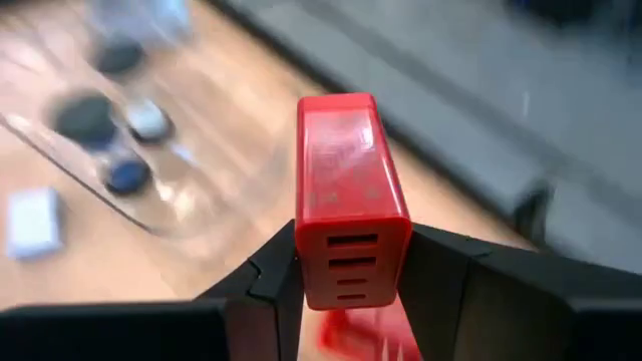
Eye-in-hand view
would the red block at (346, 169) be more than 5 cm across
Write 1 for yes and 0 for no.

0

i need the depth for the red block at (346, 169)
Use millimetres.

The depth is 86 mm.

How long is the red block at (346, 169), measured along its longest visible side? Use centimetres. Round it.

I make the red block at (346, 169) about 7 cm.

